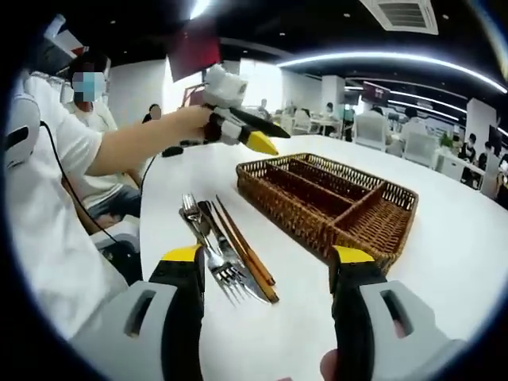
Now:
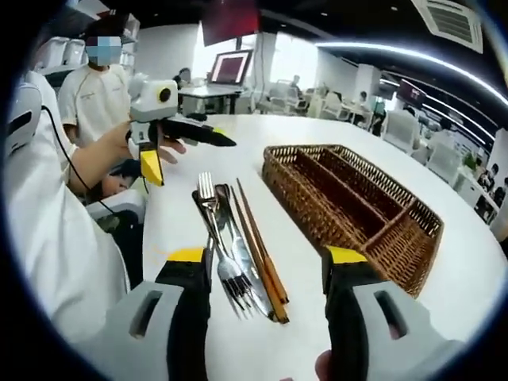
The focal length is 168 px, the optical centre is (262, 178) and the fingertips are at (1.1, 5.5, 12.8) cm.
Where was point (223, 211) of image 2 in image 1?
[207, 221]
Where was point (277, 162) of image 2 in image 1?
[248, 175]
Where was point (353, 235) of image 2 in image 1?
[327, 222]
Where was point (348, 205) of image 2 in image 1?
[318, 199]
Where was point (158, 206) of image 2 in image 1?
[150, 225]
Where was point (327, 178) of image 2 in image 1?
[297, 182]
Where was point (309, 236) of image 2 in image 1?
[284, 228]
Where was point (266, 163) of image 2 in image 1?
[239, 178]
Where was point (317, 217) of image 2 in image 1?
[287, 210]
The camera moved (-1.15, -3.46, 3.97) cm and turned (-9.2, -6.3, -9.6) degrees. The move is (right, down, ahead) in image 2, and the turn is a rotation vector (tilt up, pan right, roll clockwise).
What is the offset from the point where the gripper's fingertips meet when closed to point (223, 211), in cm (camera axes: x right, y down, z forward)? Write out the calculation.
Match in image 1: (207, 221)
Lens distortion: small
Without the rotation = (207, 221) rotated by (9.2, 6.3, 9.6) degrees = (224, 185)
Shift in y = 185 - 211 = -26 px
Pixels from centre = 185 - 178 = 7 px
Depth = (focal length * move down - pixels from centre * move ahead) / shift = (168 * (-3.46) - 7 * 3.97) / (-26) = (-581.28 - 27.79) / (-26) = -609.07 / (-26) = 23.4 cm
Right of the camera ~ -5.7 cm
Down from the camera ~ 4.7 cm
Offset = (right, down, depth) - fingertips = (-5.7, 4.7, 23.4) - (1.1, 5.5, 12.8) = (-6.8, -0.8, 10.6) cm
Is that point where the fingertips would close? no
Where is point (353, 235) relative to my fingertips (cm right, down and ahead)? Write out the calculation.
Match in image 1: (327, 222)
Lens distortion: too large to triangulate
Depth by eye ~ 22.0 cm
Right of the camera ~ 13.9 cm
Down from the camera ~ 8.7 cm
Offset = (right, down, depth) - fingertips = (13.9, 8.7, 22.0) - (1.1, 5.5, 12.8) = (12.8, 3.2, 9.2) cm
Is that point where the fingertips would close? no
